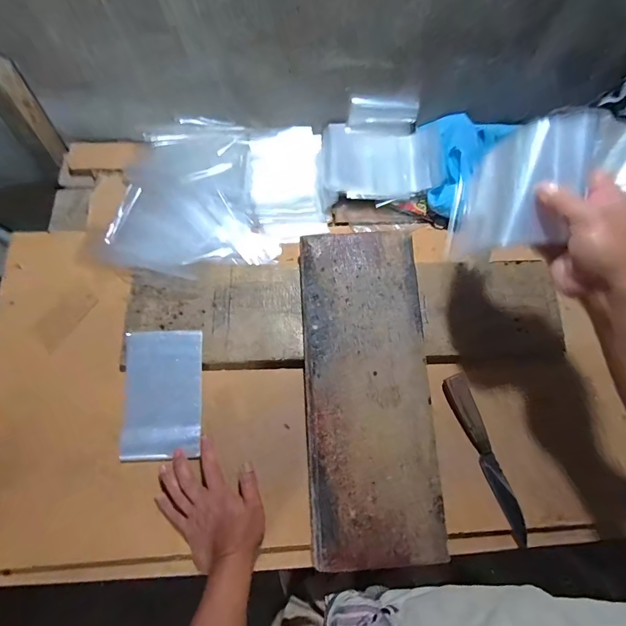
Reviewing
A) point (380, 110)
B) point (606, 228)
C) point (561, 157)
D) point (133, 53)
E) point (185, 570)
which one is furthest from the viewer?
point (380, 110)

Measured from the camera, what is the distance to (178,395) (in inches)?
21.96

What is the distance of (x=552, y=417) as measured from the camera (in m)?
0.556

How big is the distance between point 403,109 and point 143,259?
19.91 inches

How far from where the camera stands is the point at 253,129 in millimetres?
703

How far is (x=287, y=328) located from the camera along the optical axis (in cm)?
58.8

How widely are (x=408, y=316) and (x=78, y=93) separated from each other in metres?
0.654

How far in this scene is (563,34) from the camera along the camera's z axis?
22.69 inches

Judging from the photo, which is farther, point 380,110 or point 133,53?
point 380,110

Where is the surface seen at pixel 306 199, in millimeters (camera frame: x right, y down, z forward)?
(-12, -207, 686)

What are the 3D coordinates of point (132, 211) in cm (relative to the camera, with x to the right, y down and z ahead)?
(-30.9, -17.4, 65.0)

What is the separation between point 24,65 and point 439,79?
646 mm

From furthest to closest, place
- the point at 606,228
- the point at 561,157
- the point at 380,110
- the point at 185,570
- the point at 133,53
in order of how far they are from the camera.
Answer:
the point at 380,110 > the point at 133,53 > the point at 185,570 > the point at 561,157 > the point at 606,228

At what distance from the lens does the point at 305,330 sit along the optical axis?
566 mm

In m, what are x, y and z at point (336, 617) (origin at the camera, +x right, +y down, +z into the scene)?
(0.030, 0.384, 0.453)

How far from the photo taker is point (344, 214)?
69.1cm

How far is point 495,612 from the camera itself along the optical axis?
301mm

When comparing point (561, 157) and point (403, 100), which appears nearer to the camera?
point (561, 157)

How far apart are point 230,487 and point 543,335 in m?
0.520

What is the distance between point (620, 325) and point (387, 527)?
0.366 meters

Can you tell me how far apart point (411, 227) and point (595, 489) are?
1.622ft

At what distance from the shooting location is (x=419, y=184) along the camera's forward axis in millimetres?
648

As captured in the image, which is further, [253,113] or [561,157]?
[253,113]
